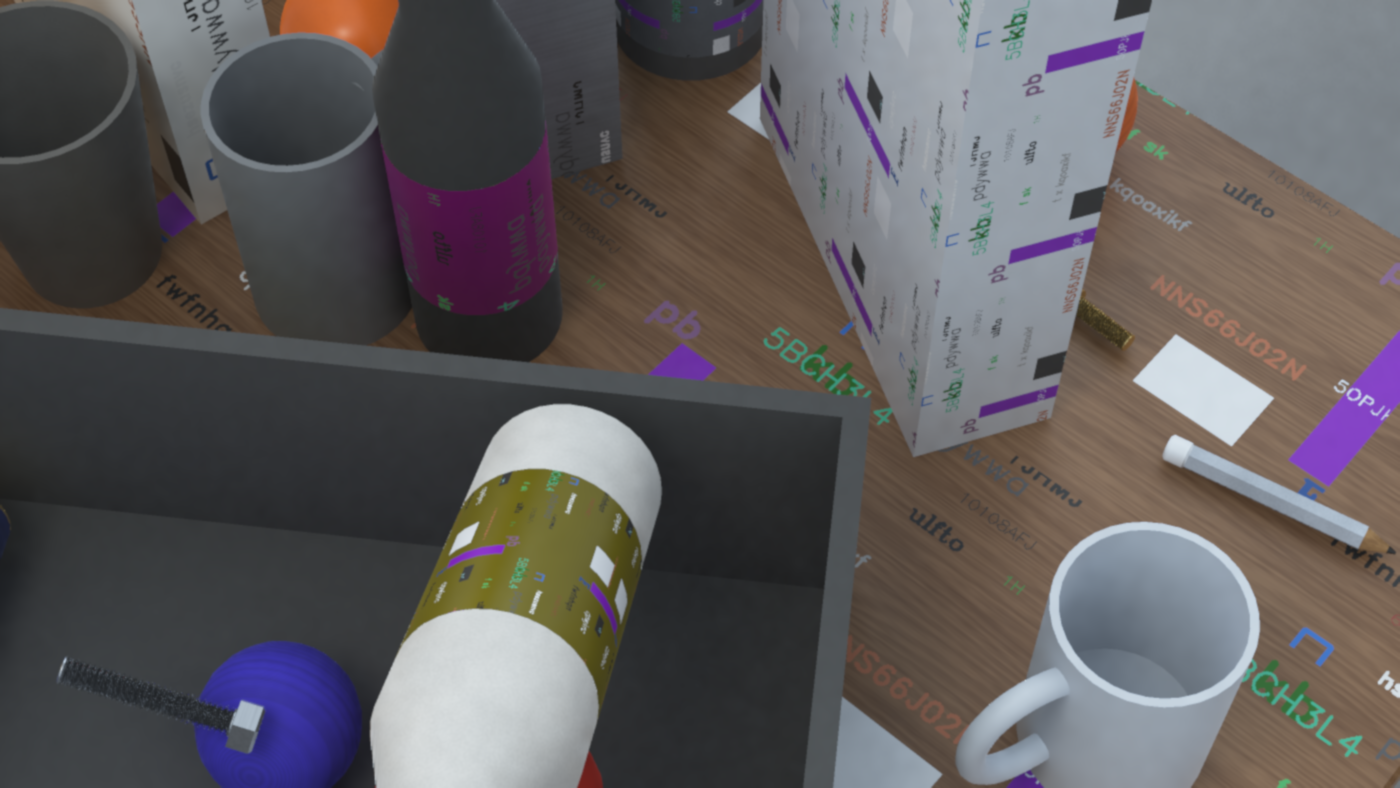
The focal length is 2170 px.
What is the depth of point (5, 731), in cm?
77.8
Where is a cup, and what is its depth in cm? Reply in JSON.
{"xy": [85, 186], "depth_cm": 81.6}
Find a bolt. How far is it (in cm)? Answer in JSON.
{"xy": [204, 713], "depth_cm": 70.6}
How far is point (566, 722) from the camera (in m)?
0.587
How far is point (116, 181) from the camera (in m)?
0.828
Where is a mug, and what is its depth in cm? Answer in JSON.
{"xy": [313, 211], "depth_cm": 79.9}
